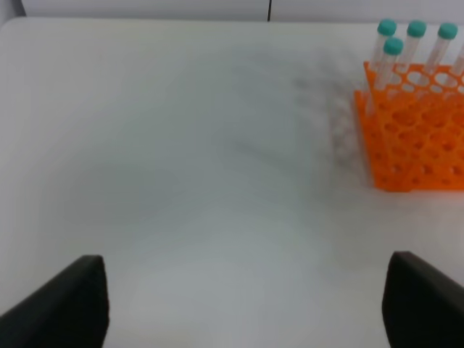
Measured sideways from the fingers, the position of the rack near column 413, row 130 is 205 millimetres right.
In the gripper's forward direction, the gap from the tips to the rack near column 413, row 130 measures 391 millimetres.
